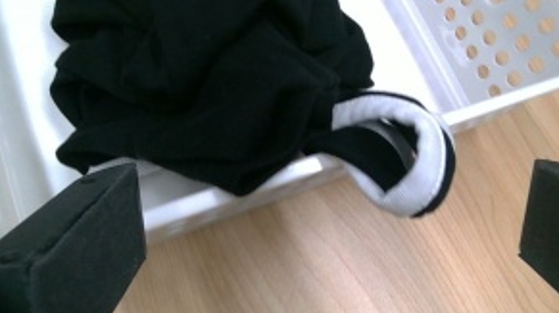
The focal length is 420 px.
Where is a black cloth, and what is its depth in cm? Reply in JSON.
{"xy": [216, 54], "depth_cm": 15.4}
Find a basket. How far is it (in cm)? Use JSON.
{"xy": [473, 54], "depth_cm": 27.1}
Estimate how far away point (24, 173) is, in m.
0.182
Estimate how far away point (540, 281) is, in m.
0.247
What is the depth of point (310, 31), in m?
0.190
